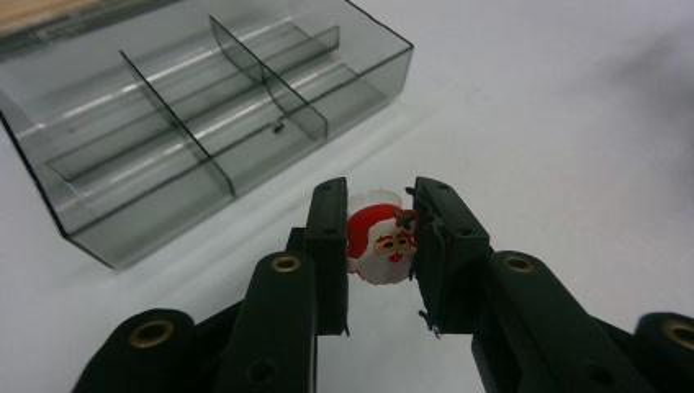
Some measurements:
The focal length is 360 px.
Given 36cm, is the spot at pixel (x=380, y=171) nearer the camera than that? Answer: Yep.
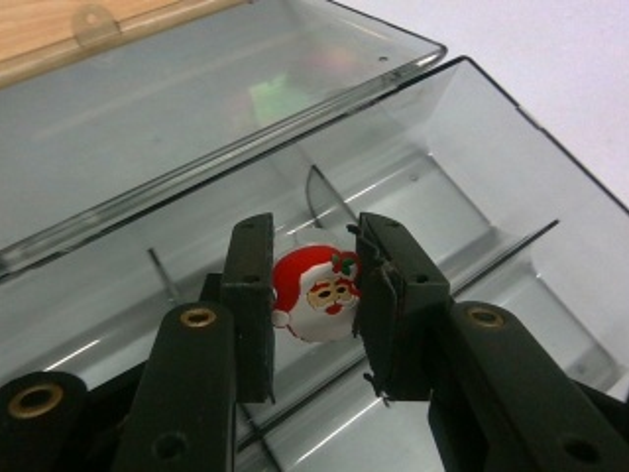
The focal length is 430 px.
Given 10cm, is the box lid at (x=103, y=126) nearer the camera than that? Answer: Nope.
